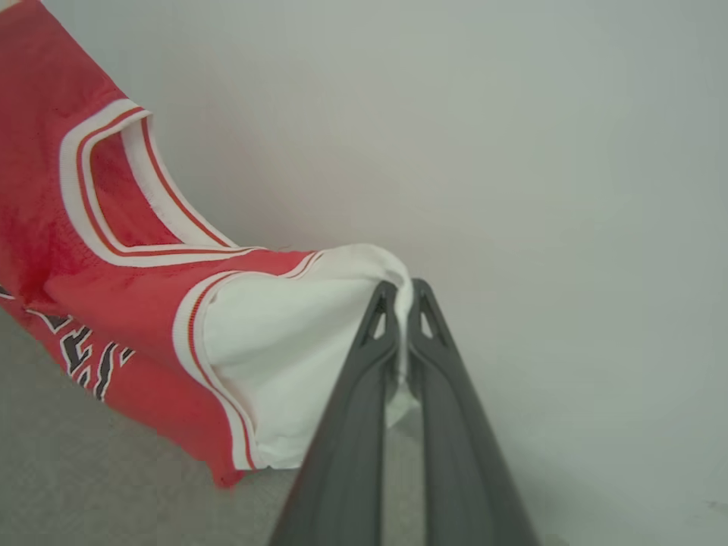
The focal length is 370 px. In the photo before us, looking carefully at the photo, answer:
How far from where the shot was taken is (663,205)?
0.776 feet

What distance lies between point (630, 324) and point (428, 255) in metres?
0.182

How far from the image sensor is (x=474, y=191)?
0.291 meters

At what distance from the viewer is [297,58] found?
0.292 m

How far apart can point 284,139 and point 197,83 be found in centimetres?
9.7

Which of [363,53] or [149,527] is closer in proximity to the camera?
[149,527]

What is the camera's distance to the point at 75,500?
0.215 metres

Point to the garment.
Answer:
[104, 303]

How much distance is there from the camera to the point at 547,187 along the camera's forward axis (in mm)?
264

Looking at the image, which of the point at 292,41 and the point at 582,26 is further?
the point at 292,41

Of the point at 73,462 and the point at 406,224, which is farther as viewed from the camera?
the point at 406,224

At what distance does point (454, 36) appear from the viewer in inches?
9.33

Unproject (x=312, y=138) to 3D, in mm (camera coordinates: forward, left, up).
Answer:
(326, 45, 119)

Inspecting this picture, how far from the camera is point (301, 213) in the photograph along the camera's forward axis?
381 millimetres

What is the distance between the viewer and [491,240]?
308mm

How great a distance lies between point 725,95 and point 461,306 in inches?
9.77

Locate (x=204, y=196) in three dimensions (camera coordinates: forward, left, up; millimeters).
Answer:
(426, 178, 87)

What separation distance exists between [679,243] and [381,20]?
26.8 centimetres
